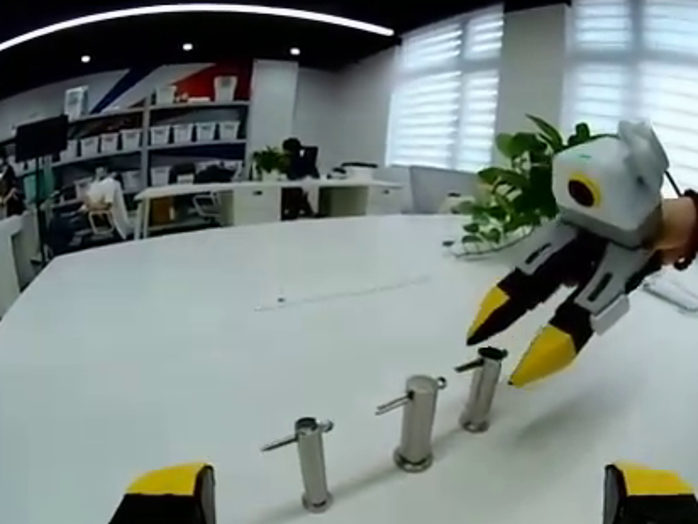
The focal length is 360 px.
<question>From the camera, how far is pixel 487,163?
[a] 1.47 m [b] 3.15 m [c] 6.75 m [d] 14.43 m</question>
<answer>b</answer>
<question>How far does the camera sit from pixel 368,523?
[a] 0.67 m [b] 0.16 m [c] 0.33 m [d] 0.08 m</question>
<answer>b</answer>
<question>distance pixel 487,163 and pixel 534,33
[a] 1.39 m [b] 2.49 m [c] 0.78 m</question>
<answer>a</answer>
